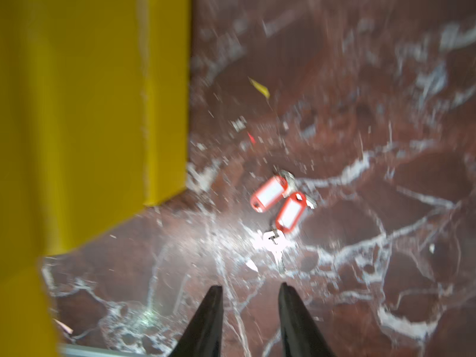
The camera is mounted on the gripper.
Measured from the fingertips, the red-tagged key at [297, 202] is 14.4 cm away.
